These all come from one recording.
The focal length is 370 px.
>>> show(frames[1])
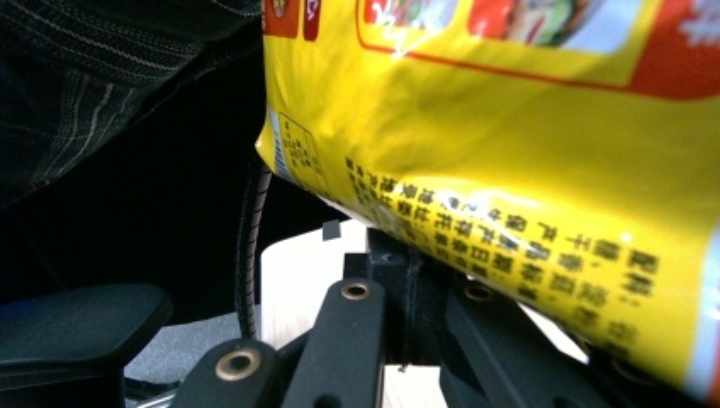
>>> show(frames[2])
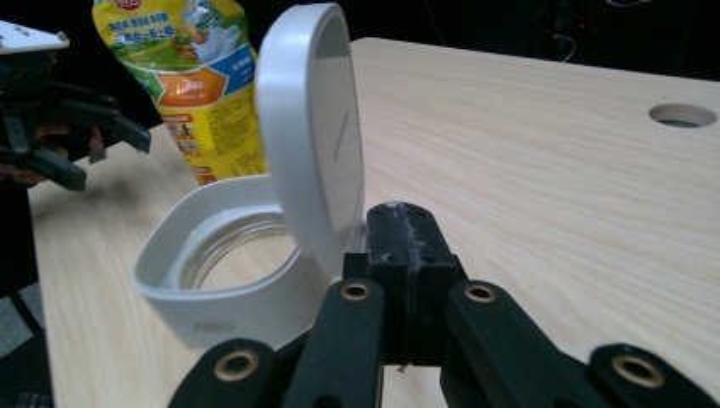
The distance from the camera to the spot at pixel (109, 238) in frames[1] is 82.4 cm.
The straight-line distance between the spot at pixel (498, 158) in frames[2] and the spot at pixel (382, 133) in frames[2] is 13.2 cm.
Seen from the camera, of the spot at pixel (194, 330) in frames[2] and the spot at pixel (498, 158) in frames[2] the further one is the spot at pixel (498, 158) in frames[2].
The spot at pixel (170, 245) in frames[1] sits 87.2 cm from the camera.
